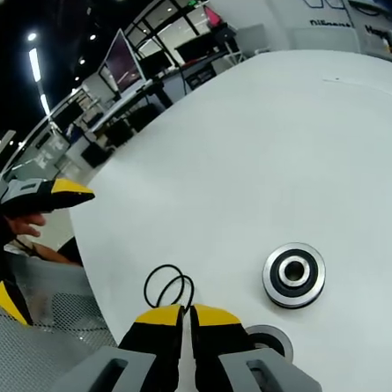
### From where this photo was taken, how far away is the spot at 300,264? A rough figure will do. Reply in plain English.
That's 0.09 m.

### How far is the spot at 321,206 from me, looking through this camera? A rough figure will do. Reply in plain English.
The depth is 0.13 m.

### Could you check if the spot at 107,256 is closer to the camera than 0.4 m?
yes

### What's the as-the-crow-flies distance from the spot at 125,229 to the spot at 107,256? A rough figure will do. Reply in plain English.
Straight line: 0.04 m.

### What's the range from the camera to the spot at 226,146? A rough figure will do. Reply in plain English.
Estimated at 0.25 m.

